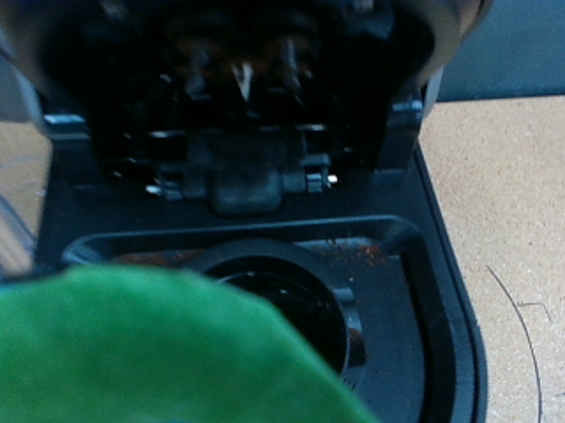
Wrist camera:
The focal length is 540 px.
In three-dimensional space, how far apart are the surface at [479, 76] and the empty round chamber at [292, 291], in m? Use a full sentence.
As the crow flies, the surface at [479, 76] to the empty round chamber at [292, 291] is 0.485 m.
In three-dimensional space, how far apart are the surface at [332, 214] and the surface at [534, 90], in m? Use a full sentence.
As the crow flies, the surface at [332, 214] to the surface at [534, 90] is 0.520 m.
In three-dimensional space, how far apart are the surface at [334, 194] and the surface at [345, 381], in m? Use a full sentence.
As the crow flies, the surface at [334, 194] to the surface at [345, 381] is 0.056 m.
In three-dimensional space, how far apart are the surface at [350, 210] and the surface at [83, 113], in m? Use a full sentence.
As the crow flies, the surface at [350, 210] to the surface at [83, 113] is 0.080 m.
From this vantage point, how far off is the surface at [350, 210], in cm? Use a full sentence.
Along the camera's viewing axis, the surface at [350, 210] is 16.5 cm out.
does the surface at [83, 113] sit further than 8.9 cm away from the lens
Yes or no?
yes
